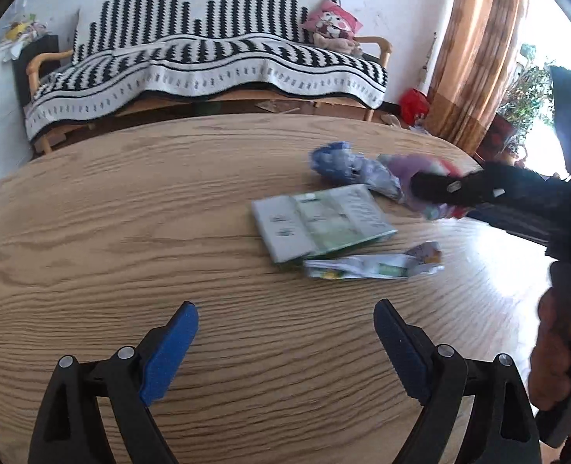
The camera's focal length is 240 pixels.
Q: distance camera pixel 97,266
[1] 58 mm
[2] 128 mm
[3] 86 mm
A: [2] 128 mm
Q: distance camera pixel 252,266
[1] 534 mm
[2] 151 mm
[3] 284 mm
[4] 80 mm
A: [2] 151 mm
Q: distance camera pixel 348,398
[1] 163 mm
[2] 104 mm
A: [2] 104 mm
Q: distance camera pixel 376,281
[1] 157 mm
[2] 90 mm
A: [1] 157 mm
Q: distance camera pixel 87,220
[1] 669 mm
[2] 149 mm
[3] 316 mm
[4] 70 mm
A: [2] 149 mm
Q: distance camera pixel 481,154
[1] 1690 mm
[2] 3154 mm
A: [1] 1690 mm
